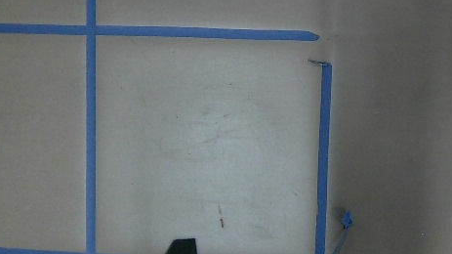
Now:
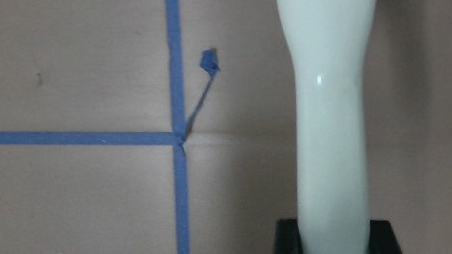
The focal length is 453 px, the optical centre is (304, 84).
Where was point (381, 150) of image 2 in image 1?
out of view
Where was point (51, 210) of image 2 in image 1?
out of view
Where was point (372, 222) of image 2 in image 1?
on the gripper
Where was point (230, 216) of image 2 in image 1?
out of view
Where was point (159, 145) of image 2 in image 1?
out of view
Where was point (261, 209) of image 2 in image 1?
out of view
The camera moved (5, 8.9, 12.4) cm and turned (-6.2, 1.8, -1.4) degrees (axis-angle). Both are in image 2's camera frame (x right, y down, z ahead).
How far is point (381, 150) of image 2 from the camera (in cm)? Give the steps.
In image 1: out of view, so can't triangulate
Depth by eye ≈ 35.7 cm
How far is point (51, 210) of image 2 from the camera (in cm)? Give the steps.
In image 1: out of view, so can't triangulate
Depth by eye ≈ 37.3 cm
